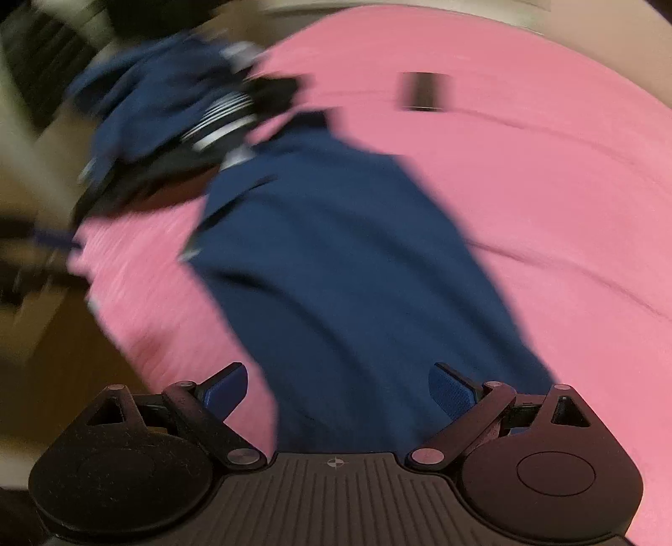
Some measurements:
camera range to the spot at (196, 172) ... 50 centimeters
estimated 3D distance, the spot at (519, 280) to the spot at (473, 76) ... 45 centimeters
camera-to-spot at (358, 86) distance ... 51 centimeters
